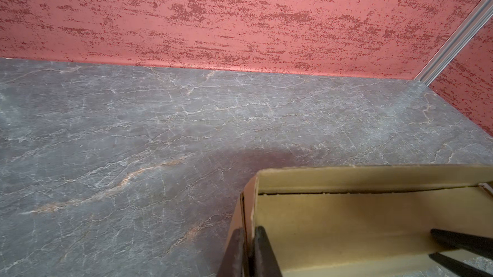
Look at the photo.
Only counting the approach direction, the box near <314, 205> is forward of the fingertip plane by 2.1 centimeters.
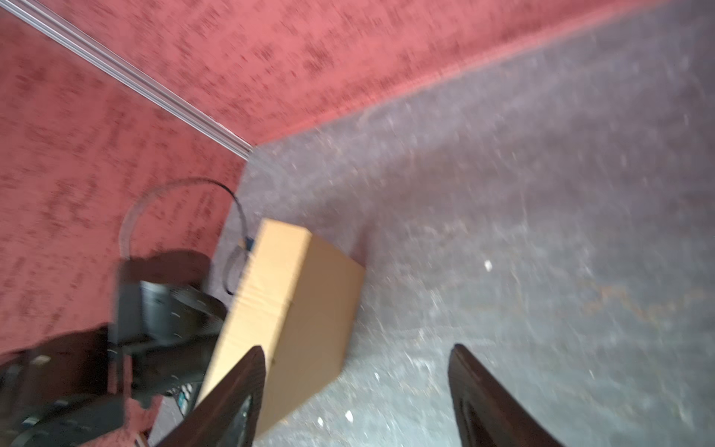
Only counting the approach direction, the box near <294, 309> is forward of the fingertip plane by 7.7 centimeters.
